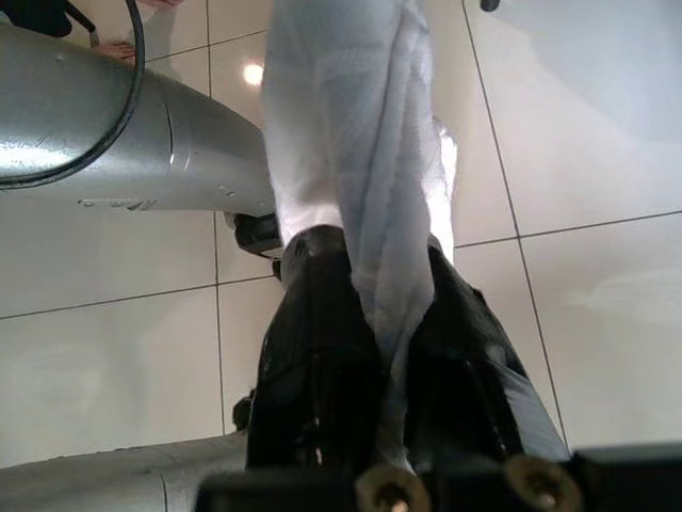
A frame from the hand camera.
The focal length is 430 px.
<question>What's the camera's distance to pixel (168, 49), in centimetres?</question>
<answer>about 96.6 cm</answer>
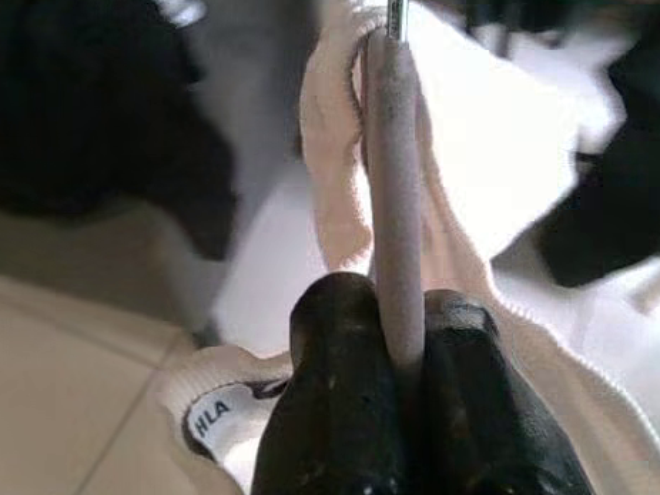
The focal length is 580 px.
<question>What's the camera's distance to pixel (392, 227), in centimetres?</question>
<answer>about 7.5 cm</answer>
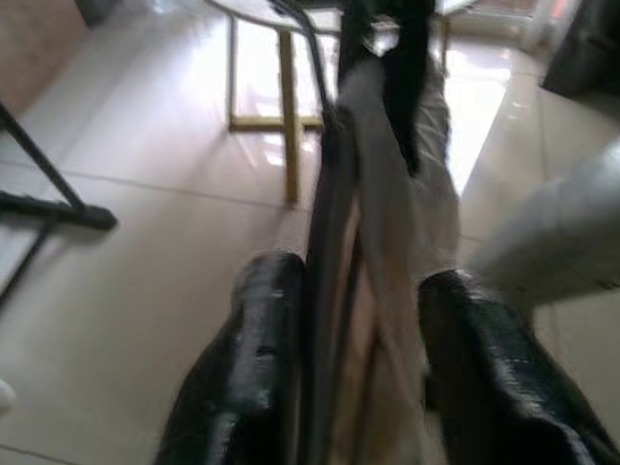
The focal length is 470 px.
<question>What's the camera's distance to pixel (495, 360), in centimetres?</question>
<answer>about 6.5 cm</answer>
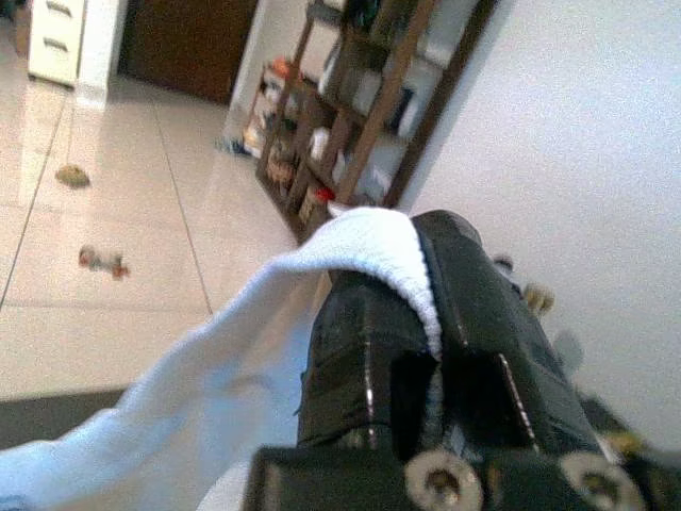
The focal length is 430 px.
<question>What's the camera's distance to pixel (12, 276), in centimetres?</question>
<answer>about 108.6 cm</answer>
